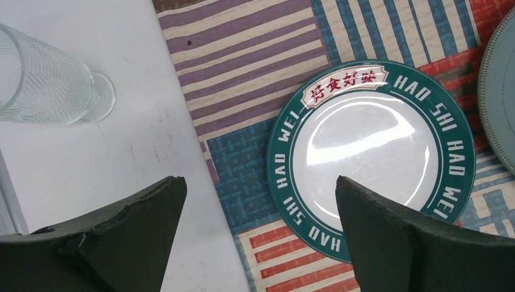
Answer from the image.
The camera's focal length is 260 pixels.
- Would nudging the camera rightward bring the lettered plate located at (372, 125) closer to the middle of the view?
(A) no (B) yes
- B
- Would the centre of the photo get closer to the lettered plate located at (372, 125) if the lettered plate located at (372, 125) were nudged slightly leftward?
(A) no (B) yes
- B
